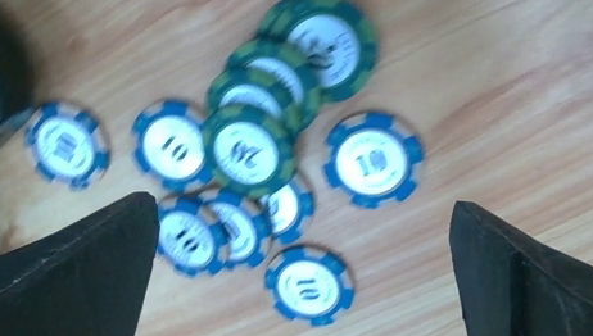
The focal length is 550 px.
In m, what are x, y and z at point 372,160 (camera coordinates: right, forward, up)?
(0.030, 0.214, 0.003)

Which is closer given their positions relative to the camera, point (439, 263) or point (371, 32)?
point (371, 32)

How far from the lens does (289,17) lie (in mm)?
197

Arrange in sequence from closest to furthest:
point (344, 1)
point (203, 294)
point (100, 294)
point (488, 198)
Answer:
point (100, 294), point (344, 1), point (488, 198), point (203, 294)

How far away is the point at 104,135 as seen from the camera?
0.24 m

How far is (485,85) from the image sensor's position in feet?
0.64

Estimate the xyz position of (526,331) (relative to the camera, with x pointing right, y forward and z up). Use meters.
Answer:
(0.038, 0.090, -0.027)

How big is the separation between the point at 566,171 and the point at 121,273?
0.16 metres

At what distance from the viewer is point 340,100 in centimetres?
20.4

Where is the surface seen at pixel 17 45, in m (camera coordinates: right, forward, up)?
(-0.111, 0.222, 0.049)

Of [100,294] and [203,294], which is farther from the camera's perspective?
[203,294]

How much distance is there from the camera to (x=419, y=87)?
20.2 centimetres

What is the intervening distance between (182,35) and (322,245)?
0.10 meters

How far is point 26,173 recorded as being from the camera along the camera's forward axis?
0.26 metres

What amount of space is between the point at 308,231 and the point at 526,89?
0.341 ft

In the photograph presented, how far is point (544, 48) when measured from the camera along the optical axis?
187 mm

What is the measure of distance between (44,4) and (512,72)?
186 millimetres

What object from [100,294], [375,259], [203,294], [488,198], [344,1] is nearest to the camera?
[100,294]

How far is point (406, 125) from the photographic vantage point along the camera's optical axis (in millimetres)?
208

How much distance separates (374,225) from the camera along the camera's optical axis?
0.746ft

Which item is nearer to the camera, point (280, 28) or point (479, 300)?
point (479, 300)
